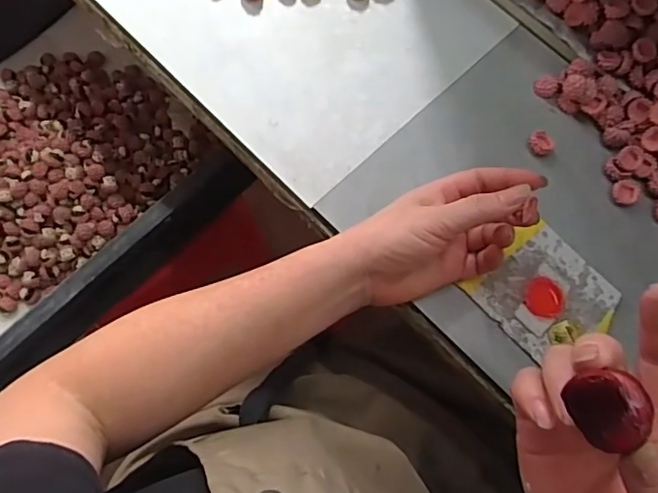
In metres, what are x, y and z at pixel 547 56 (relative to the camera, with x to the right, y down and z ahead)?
(0.191, -0.166, 0.477)

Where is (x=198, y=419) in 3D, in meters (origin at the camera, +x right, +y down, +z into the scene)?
(-0.111, 0.147, 0.460)

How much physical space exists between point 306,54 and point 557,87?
0.22 meters

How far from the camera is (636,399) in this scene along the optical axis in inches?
8.85

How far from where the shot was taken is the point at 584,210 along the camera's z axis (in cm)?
44.3

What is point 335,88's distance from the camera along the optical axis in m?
0.46

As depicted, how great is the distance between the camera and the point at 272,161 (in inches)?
16.71

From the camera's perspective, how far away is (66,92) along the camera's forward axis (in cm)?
72.1

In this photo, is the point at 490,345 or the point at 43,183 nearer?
the point at 490,345

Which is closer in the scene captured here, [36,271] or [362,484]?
[362,484]

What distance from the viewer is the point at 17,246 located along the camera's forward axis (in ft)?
2.16

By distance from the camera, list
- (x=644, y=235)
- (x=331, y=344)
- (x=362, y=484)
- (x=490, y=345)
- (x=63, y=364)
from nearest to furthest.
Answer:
(x=63, y=364)
(x=362, y=484)
(x=490, y=345)
(x=644, y=235)
(x=331, y=344)

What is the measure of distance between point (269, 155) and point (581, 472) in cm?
29.6

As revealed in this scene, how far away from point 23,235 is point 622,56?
0.66m

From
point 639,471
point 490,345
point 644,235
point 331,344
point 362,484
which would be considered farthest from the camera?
point 331,344

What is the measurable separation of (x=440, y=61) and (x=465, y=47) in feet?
0.09

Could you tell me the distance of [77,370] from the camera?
0.996 feet

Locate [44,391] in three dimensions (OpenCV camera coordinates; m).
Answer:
(-0.156, 0.079, 0.294)

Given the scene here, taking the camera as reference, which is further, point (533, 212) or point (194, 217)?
point (194, 217)

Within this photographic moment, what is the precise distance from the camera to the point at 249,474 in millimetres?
258

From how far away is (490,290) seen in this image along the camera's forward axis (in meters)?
0.40

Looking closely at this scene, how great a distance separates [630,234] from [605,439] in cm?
25.6

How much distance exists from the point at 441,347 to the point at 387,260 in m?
0.10
